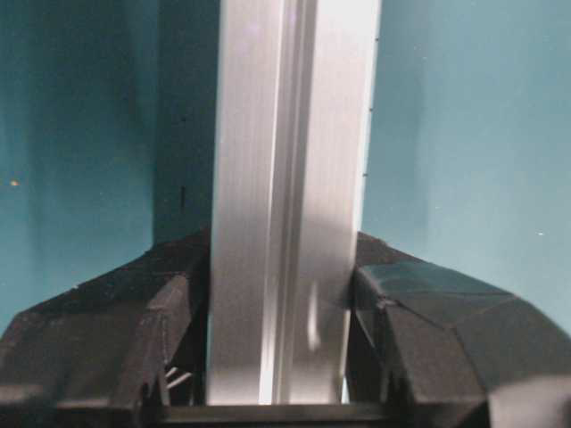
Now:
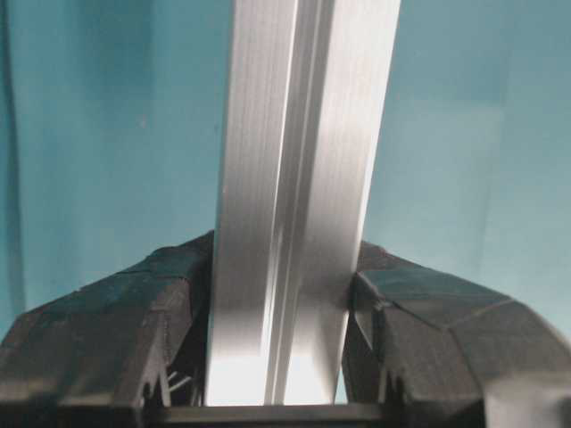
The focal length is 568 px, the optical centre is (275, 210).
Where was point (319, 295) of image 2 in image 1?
moved
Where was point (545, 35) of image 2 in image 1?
out of view
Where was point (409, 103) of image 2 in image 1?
out of view
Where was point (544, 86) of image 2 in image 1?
out of view
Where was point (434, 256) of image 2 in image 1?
out of view
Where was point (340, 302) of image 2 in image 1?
moved
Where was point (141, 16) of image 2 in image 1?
out of view
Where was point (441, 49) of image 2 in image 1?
out of view
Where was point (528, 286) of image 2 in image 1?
out of view
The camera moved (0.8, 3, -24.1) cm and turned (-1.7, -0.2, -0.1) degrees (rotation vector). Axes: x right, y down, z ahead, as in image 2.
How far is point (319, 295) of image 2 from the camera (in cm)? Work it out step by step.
Match in image 1: it moved, so can't triangulate
Depth ≈ 11.8 cm
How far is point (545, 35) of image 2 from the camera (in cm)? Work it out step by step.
Match in image 1: out of view, so can't triangulate
Depth ≈ 37.4 cm
